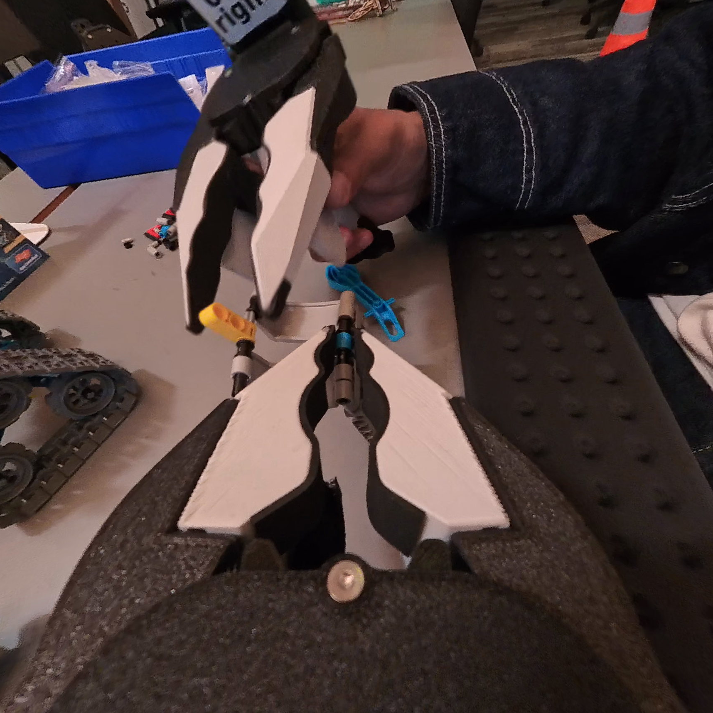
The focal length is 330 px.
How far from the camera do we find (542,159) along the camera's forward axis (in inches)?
9.15

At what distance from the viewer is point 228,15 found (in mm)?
168

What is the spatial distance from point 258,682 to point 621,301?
1.288 feet

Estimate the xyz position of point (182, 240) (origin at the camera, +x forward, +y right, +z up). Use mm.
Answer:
(146, -76, 51)

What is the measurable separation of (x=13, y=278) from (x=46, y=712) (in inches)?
17.99

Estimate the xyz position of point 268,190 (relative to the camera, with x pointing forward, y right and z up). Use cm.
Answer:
(13.3, -3.5, 6.5)

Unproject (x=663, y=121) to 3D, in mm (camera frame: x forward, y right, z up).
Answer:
(235, 208, 159)

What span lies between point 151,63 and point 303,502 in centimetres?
73.1

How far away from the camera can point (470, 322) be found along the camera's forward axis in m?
0.225

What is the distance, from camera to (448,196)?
9.56 inches

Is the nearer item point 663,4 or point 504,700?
point 504,700

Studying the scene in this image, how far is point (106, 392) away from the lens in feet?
0.743

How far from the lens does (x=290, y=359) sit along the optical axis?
4.40 inches

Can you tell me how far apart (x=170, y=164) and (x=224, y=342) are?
1.178 feet

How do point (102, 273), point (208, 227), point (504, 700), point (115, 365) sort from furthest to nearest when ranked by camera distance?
point (102, 273), point (115, 365), point (208, 227), point (504, 700)

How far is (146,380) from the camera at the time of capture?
250mm

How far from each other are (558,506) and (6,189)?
2.540 ft

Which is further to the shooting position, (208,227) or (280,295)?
(208,227)

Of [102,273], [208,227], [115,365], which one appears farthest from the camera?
[102,273]

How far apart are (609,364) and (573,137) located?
0.156 metres

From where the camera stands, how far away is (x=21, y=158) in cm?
44.9

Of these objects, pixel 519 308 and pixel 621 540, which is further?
pixel 519 308

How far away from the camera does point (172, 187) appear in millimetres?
440
